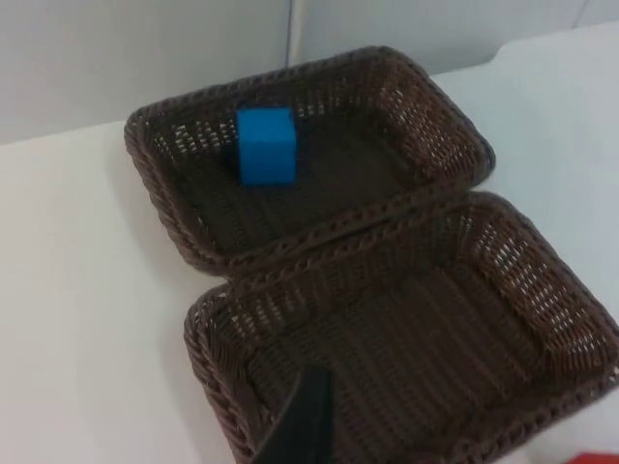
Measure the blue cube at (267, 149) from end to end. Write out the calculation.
Actual size ≈ 6.8 cm
Edge pixels: (265, 108), (269, 183)
Apparent size = √((269 − 265)² + (183 − 108)²) = 75 px
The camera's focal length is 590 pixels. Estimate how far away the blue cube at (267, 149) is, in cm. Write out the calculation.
Distance from the camera = focal length × actual size ÷ apparent size = 590 × 6.8 ÷ 75 = 53.5 cm
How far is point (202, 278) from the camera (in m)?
0.511
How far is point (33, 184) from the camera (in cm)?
55.3
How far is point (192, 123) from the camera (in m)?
0.545
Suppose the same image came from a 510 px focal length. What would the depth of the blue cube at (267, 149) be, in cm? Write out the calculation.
Distance from the camera = focal length × actual size ÷ apparent size = 510 × 6.8 ÷ 75 = 46.2 cm
